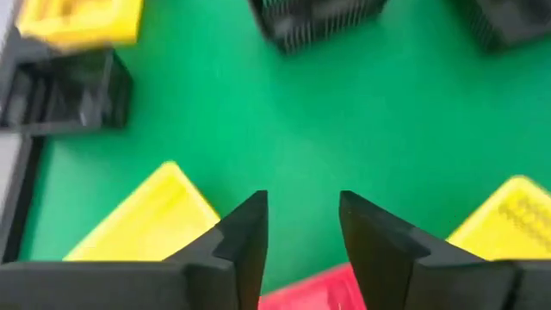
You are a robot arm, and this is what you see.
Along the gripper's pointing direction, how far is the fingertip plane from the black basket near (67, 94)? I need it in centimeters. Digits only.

30.6

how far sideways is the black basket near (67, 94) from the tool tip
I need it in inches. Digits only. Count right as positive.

-12.3

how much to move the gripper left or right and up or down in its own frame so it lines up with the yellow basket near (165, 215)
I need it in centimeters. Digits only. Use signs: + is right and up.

(-13.9, -11.5)

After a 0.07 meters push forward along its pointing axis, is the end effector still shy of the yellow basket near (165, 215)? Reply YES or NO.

YES

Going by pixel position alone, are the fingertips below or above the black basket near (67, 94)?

below

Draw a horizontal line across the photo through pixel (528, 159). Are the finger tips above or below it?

below

